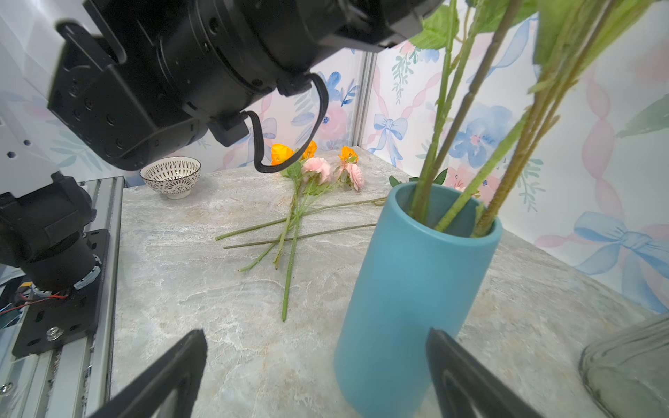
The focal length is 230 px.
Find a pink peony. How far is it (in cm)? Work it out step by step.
Location: (354, 170)
Opposite edges: (349, 163), (362, 187)
Size in pixels = √((362 - 349)² + (187 - 163)²) = 27 px
True size ≈ 6.5 cm
Distance = focal length · true size / size in pixels = 230 · 6.5 / 27 = 55.4 cm
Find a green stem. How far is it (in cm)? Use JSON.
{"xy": [347, 228], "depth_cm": 47.7}
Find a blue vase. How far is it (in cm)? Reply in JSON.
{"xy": [423, 267], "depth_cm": 14.2}
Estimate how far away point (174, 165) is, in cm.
54.0
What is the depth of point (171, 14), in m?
0.14
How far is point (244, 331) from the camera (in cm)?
30.0
